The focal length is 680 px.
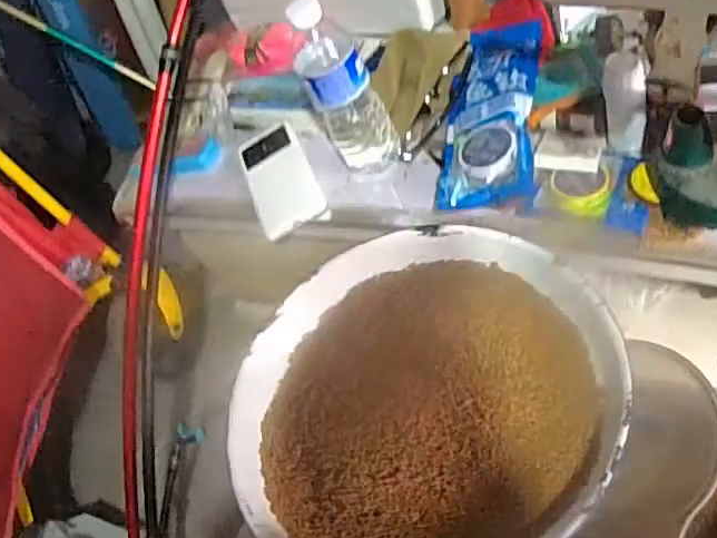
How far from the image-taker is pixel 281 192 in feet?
2.559

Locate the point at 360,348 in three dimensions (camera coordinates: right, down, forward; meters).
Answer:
(0.001, 0.055, 0.482)

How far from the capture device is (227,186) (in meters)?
0.858

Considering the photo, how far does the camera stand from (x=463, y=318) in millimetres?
469

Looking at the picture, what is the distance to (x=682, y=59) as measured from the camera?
0.417 m

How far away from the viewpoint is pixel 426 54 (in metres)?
0.739

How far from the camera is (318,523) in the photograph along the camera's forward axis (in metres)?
0.429

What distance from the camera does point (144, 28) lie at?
129.6 centimetres

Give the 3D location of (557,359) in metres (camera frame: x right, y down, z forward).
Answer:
(0.131, 0.059, 0.434)

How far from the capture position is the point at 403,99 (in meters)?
0.748

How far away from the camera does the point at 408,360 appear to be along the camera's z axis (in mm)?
462
